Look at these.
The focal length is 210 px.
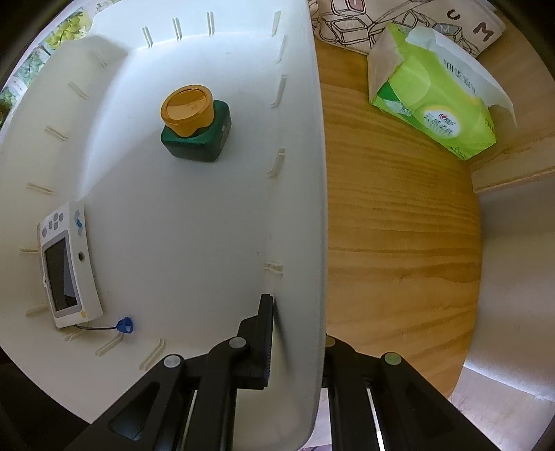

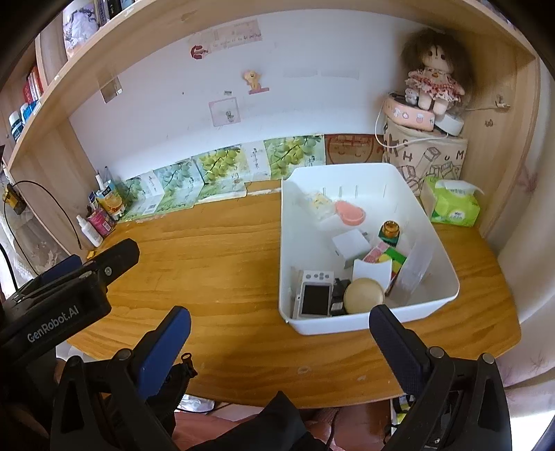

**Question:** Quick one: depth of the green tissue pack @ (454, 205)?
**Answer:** 33.6 cm

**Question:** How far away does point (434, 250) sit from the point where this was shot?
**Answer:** 27.0 cm

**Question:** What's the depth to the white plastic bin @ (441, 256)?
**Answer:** 25.4 cm

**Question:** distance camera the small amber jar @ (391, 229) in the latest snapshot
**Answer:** 34.0 cm

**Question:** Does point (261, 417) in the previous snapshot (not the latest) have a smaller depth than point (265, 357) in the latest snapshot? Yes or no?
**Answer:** Yes

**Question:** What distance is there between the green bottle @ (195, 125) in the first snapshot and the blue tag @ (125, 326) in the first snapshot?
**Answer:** 14.0 cm

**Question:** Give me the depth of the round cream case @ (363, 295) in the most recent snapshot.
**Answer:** 24.9 cm

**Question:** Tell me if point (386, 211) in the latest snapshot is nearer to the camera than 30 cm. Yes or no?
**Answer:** No

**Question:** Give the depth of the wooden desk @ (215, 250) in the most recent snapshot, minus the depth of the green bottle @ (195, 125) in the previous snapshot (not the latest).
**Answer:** 33.7 cm

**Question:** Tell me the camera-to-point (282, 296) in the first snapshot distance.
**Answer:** 10.6 cm

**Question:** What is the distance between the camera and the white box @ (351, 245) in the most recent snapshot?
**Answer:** 34.9 cm

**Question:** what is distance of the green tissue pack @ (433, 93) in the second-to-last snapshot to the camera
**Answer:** 10.4 cm

